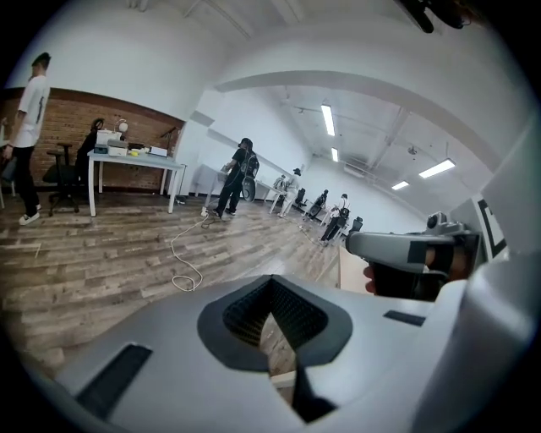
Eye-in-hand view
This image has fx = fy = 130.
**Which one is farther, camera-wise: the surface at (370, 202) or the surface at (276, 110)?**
surface at (370, 202)

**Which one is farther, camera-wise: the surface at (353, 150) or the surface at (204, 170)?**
surface at (353, 150)

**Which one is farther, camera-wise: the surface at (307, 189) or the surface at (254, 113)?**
surface at (307, 189)

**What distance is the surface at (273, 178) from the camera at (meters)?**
4.95

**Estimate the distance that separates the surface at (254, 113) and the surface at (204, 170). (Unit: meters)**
1.99

